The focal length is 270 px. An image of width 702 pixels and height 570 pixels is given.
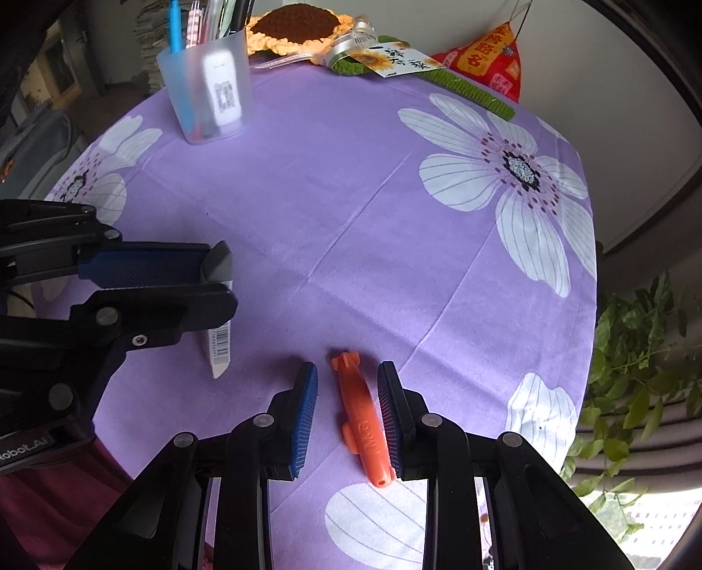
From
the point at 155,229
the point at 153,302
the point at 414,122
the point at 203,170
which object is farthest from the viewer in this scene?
the point at 414,122

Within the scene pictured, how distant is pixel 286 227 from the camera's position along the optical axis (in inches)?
6.06

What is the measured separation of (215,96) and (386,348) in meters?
0.214

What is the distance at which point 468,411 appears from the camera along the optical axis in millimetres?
125

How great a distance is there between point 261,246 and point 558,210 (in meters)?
0.264

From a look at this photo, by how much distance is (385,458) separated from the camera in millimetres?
107

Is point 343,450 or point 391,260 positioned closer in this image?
point 343,450

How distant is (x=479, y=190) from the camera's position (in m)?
0.185

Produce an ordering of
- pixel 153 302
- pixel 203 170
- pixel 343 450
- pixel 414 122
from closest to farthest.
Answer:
pixel 153 302 < pixel 343 450 < pixel 203 170 < pixel 414 122

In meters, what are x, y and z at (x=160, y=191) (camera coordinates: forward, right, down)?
(0.159, -0.144, -0.083)

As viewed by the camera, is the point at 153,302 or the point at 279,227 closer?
the point at 153,302

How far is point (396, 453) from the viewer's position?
70 mm

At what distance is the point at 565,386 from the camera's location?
13.2 cm

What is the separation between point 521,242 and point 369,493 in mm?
193

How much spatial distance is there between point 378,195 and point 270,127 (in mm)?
119

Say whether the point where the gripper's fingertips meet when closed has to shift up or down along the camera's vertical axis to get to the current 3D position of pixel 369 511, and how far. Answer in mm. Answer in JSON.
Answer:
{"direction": "down", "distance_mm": 68}

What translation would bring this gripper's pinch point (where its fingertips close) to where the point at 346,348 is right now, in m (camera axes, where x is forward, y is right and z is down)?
(0.003, -0.002, -0.012)

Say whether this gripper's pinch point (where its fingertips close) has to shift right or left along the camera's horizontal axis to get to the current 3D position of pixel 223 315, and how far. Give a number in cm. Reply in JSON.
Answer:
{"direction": "left", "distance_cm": 4.7}

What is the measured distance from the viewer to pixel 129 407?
0.351ft

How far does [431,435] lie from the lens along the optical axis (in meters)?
0.068

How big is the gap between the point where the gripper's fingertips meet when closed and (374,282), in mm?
51

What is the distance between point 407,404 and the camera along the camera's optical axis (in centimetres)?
8.5

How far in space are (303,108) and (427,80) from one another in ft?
0.614

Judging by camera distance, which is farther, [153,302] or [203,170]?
[203,170]

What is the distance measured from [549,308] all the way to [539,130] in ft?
0.975

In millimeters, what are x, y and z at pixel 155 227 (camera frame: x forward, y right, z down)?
(147, -134, -50)

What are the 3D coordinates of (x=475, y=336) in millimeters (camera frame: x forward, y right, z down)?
(140, 72, 21)
